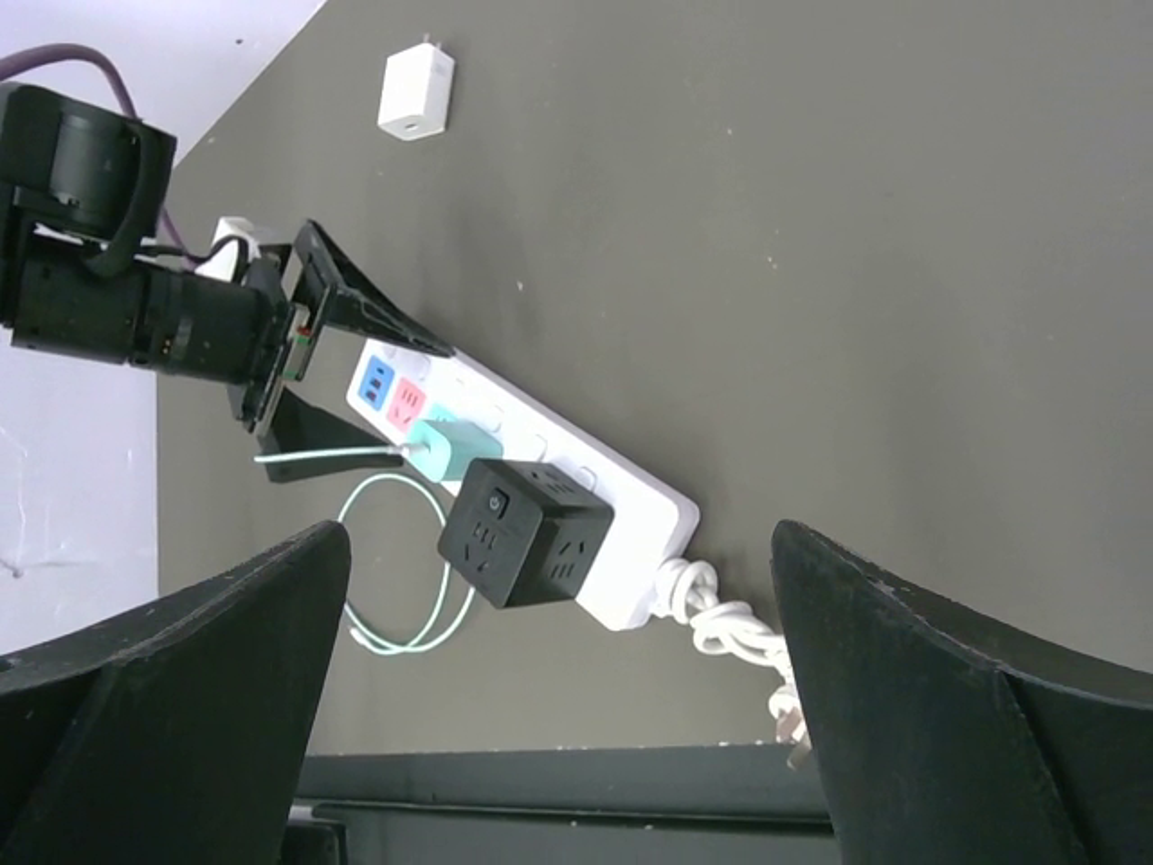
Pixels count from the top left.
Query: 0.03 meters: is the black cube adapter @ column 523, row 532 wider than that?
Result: Yes.
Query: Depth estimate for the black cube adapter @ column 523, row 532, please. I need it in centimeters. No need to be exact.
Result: 35 centimeters.
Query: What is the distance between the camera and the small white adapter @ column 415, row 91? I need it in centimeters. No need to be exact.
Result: 54 centimeters.
